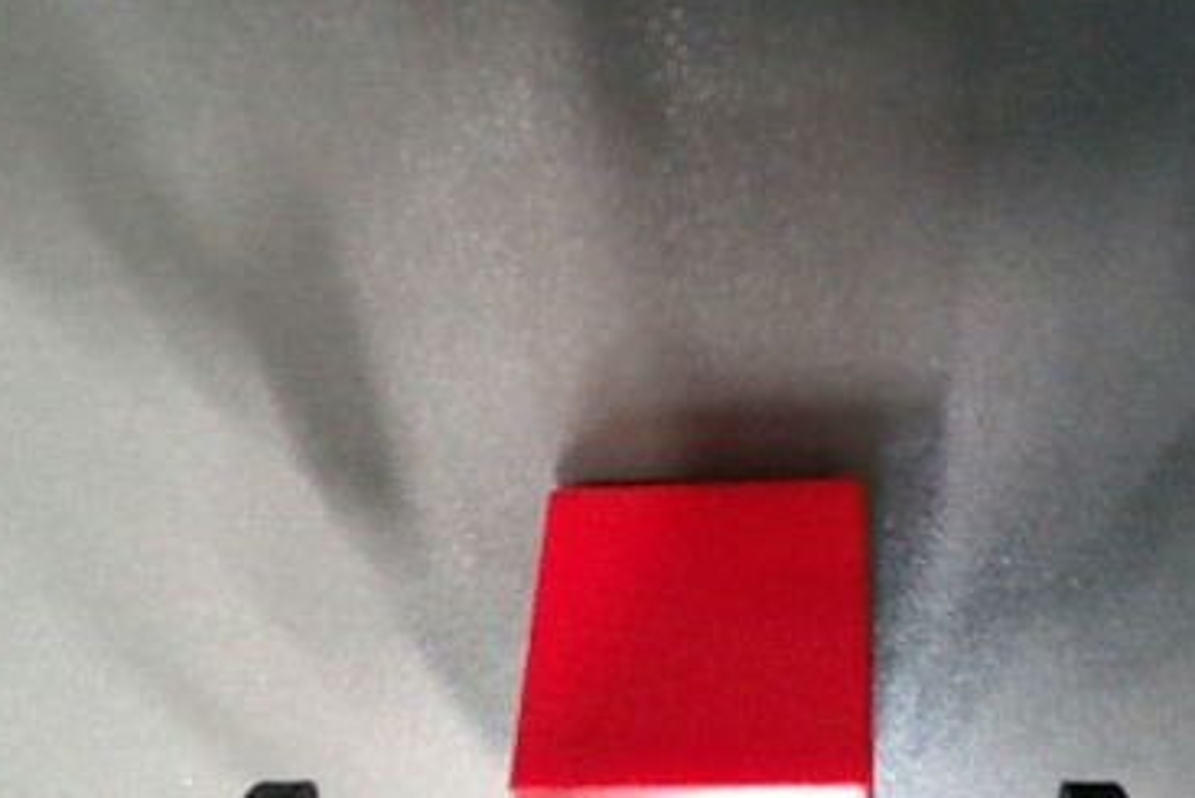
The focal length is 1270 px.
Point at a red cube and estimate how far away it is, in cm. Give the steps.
Pixel: (691, 780)
Endpoints: (522, 716), (871, 716)
Size in the image = 871 − 522 = 349 px
Real size ≈ 3.4 cm
Depth = focal length × real size / size in the image = 1270 × 3.4 / 349 = 12.4 cm
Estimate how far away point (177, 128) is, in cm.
10.4
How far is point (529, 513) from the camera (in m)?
0.15
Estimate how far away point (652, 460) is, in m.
0.14
